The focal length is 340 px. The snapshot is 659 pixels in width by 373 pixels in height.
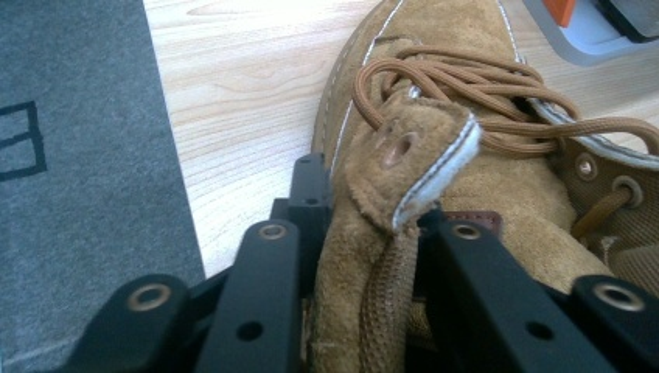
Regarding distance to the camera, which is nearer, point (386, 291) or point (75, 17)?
point (386, 291)

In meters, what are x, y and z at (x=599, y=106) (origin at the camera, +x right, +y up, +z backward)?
(0.201, 0.060, -0.249)

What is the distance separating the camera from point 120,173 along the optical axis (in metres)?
0.810

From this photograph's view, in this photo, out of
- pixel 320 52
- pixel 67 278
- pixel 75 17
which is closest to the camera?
pixel 320 52

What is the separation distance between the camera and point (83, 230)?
76.1 cm

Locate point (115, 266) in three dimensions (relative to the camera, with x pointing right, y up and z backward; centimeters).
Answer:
(-47.6, -17.8, -74.6)

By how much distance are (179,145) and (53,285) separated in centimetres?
75.7

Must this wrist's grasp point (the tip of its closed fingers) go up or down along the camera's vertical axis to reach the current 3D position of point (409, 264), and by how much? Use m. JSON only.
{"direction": "down", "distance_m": 0.022}

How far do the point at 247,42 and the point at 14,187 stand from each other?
86.7 centimetres

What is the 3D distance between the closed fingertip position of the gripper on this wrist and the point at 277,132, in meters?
0.116

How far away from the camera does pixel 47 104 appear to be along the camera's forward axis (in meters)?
0.836

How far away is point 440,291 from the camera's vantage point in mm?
74

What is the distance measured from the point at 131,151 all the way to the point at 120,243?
0.739 feet

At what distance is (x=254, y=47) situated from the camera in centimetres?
23.0

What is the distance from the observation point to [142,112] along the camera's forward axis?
0.858 metres

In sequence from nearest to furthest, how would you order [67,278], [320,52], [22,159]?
[320,52] → [67,278] → [22,159]

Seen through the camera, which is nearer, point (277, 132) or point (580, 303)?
point (580, 303)

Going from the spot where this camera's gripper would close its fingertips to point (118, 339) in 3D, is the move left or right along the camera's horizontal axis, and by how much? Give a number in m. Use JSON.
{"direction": "left", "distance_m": 0.037}

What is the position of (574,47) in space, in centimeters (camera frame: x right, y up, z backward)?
(18.2, 10.4, -24.9)

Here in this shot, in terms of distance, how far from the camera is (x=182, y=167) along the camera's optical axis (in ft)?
0.660

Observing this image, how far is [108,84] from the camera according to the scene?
86.9 centimetres

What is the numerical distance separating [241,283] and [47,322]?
0.892m

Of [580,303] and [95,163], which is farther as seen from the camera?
[95,163]

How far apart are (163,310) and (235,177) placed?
151 mm

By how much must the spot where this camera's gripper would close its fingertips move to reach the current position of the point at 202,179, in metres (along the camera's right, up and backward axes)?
(-0.080, 0.000, -0.093)

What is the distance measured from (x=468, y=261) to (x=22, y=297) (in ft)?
3.127

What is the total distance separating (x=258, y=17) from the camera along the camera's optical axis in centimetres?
23.8
